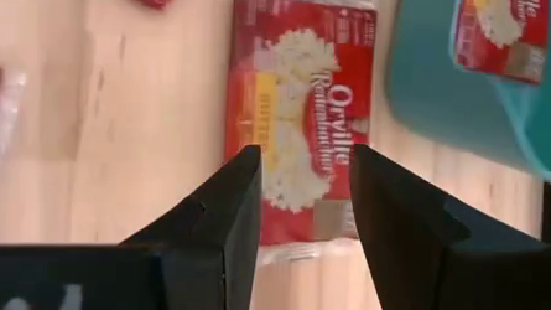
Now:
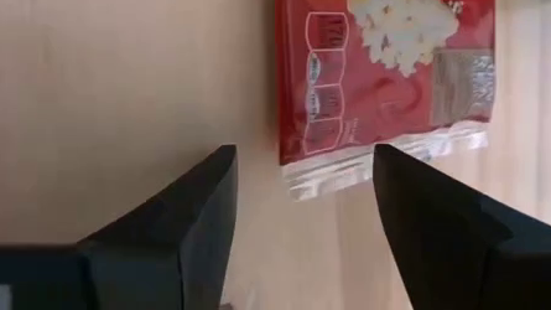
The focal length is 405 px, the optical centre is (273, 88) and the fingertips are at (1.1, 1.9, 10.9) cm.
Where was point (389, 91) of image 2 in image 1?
[284, 220]
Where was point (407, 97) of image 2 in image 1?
[297, 224]
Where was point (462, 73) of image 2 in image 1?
[335, 213]
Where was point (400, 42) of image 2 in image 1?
[290, 197]
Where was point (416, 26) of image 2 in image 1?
[300, 189]
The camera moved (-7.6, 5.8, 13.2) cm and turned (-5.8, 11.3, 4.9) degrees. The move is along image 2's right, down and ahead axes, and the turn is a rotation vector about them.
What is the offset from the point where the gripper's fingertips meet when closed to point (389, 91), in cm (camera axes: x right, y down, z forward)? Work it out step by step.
Match in image 1: (284, 220)
Lens distortion: small
Corrected for the turn = (284, 220) rotated by (5.8, -11.3, -4.9) degrees = (214, 179)
Parallax in x = 214 − 389 = -175 px
Pixels from centre = 214 − 273 = -59 px
Depth = (focal length × move right − pixels from centre × move ahead) ÷ parallax = (405 × (-7.6) − (-59) × 13.2) ÷ (-175) = (-3078 − (-778.8)) ÷ (-175) = -2299.2 ÷ (-175) = 13.1 cm
Right of the camera = (x − centre x) × depth ÷ focal length = (389 − 273) × 13.1 ÷ 405 = 3.8 cm
Down from the camera = (y − centre y) × depth ÷ focal length = (91 − 88) × 13.1 ÷ 405 = 0.1 cm
From the fingertips = (right, down, depth) − fingertips = (3.8, 0.1, 13.1) − (1.1, 1.9, 10.9) = (2.7, -1.8, 2.2) cm
Would closing now pinch that exact spot? no
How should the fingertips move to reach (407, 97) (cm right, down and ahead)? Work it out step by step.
Match in image 1: (297, 224)
Lens distortion: small
Corrected for the turn = (297, 224) rotated by (5.8, -11.3, -4.9) degrees = (227, 181)
Parallax in x = 227 − 407 = -180 px
Pixels from centre = 227 − 273 = -46 px
Depth = (focal length × move right − pixels from centre × move ahead) ÷ parallax = (405 × (-7.6) − (-46) × 13.2) ÷ (-180) = (-3078 − (-607.2)) ÷ (-180) = -2470.8 ÷ (-180) = 13.7 cm
Right of the camera = (x − centre x) × depth ÷ focal length = (407 − 273) × 13.7 ÷ 405 = 4.5 cm
Down from the camera = (y − centre y) × depth ÷ focal length = (97 − 88) × 13.7 ÷ 405 = 0.3 cm
From the fingertips = (right, down, depth) − fingertips = (4.5, 0.3, 13.7) − (1.1, 1.9, 10.9) = (3.4, -1.6, 2.8) cm
Would closing now pinch that exact spot? no
